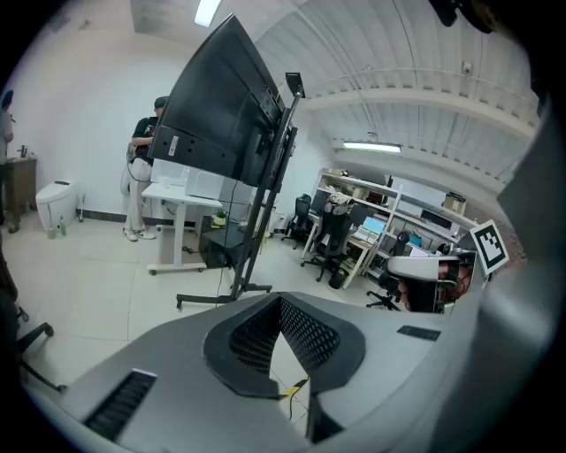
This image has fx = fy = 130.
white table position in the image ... x=181, y=196
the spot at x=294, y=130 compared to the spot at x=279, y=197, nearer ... the spot at x=294, y=130
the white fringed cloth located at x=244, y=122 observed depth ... no white fringed cloth in view
